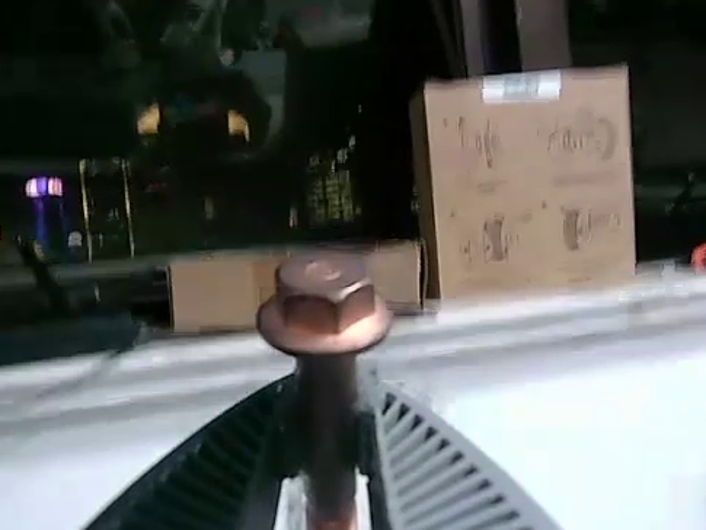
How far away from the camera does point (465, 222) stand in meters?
0.556

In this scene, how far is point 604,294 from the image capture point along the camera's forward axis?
0.566m

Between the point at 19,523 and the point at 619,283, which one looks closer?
the point at 19,523

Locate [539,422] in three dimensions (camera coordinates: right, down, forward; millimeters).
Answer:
(157, 133, 553)

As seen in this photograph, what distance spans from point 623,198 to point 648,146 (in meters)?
0.291

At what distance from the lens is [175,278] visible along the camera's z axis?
0.451 metres

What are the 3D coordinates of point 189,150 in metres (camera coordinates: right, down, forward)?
(-0.169, -0.118, 0.681)

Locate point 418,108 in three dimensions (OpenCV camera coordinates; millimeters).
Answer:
(55, -132, 561)

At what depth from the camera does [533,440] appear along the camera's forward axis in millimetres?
551

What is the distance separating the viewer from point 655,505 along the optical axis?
1.923 ft

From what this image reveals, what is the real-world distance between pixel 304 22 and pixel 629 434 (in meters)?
0.528

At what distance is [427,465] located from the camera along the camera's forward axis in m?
0.103

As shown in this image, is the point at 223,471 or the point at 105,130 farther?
the point at 105,130

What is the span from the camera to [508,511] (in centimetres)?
9.0

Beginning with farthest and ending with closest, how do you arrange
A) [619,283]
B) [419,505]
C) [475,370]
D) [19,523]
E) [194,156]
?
[194,156] > [619,283] > [475,370] > [19,523] > [419,505]

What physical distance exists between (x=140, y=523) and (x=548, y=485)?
1.728 ft

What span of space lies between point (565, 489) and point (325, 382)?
51.1cm

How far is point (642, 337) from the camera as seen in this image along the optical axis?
1.934 feet

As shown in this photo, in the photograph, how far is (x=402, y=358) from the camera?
1.626ft

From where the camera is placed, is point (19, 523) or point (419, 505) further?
point (19, 523)

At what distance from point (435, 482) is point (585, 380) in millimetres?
512

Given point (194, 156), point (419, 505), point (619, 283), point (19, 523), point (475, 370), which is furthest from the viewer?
point (194, 156)

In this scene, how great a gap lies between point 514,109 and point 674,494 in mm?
372
